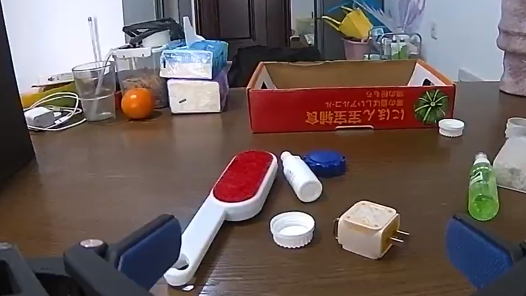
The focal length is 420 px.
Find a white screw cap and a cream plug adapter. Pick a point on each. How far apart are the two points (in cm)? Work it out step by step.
White screw cap: at (292, 229), depth ≈ 37.7 cm
Cream plug adapter: at (368, 229), depth ≈ 34.3 cm
Difference across the image ≈ 6.7 cm
Depth difference = 37.7 − 34.3 = 3.4 cm
Straight-line distance = √(difference across the image² + depth difference²) = √(6.7² + 3.4²) = 7.5 cm
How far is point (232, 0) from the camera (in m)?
4.878
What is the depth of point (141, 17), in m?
3.167
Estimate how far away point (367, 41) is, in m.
2.728
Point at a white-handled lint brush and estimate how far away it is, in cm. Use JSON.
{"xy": [228, 207], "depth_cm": 39.9}
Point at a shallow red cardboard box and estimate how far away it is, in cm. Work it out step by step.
Location: (350, 109)
Edges: (248, 98), (455, 91)
Size in pixels = √((455 − 248)² + (98 − 91)²) = 207 px
Physical size ≈ 32.6 cm
Depth = focal length × physical size ÷ size in pixels = 420 × 32.6 ÷ 207 = 66.1 cm
